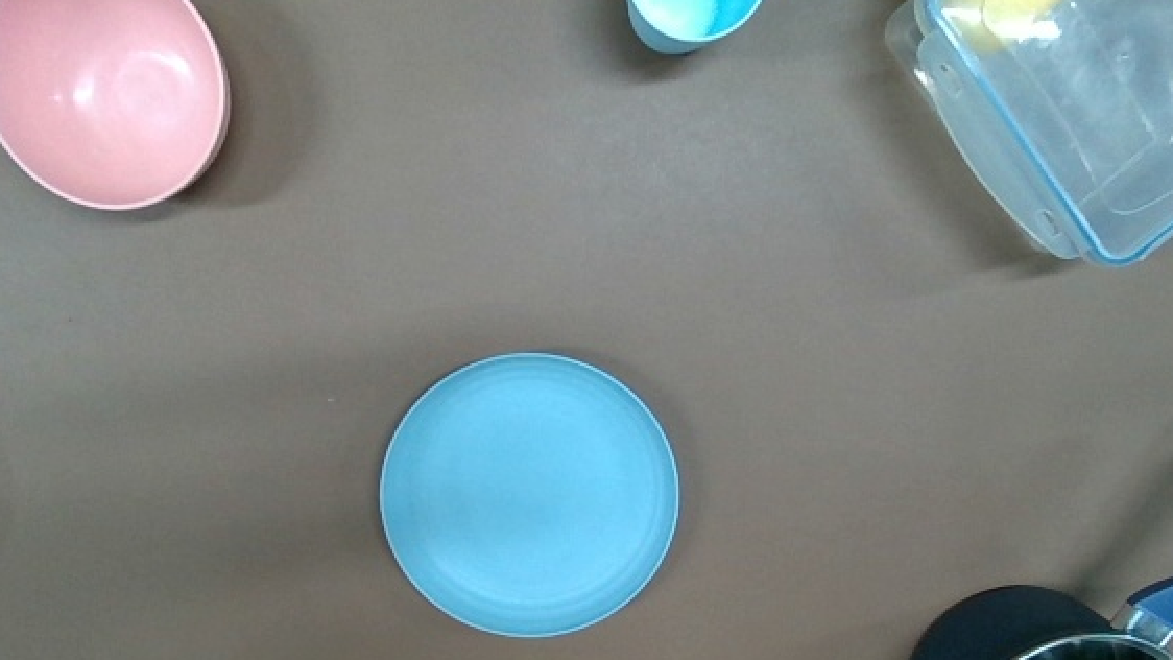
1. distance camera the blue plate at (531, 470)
56.1 centimeters
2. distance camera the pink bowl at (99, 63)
48.4 centimeters
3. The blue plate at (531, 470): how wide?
20.3 centimeters
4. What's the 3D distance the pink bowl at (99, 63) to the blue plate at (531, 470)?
36.7 centimeters
